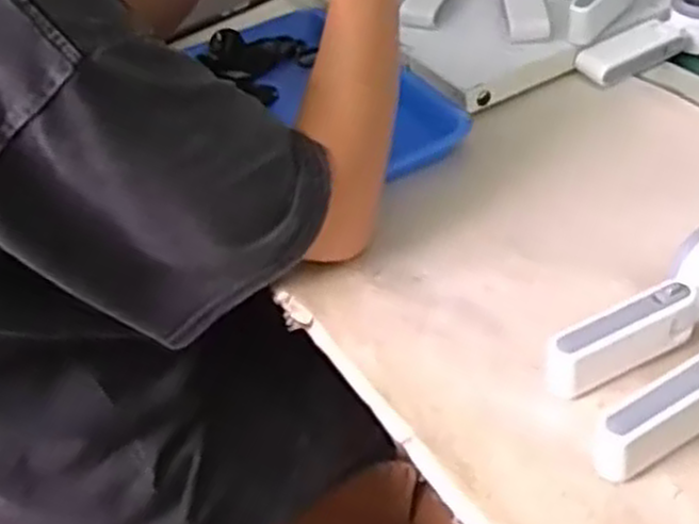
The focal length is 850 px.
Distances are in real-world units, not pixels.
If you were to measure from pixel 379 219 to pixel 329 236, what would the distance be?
0.221 feet

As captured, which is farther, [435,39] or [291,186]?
[435,39]

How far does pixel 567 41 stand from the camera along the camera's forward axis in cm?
80.3

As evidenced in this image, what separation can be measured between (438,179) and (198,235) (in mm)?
216

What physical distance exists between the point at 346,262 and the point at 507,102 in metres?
0.247

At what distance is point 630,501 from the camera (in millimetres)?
472

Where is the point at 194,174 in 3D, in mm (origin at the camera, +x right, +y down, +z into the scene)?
(-99, -57, 545)

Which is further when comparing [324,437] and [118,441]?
[324,437]

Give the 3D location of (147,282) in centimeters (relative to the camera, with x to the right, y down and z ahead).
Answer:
(-14.4, 1.4, 61.3)

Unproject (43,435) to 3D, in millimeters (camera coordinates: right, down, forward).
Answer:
(-233, 131, 665)

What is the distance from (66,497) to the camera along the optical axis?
0.685 m

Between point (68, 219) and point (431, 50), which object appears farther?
point (431, 50)

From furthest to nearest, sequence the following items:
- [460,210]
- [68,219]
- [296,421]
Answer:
[296,421], [460,210], [68,219]

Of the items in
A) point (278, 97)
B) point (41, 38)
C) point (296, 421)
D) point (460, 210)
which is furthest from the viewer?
point (278, 97)

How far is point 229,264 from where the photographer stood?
0.600 m

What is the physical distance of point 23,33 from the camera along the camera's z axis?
461 mm

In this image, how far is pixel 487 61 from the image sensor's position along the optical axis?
0.796 m

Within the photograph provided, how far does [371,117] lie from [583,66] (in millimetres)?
279

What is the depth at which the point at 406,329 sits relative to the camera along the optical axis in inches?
23.26

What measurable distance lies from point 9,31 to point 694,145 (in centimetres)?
52.0

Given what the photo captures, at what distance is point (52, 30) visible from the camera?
0.469 metres

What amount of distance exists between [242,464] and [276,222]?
264 mm

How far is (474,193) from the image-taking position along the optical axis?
680mm
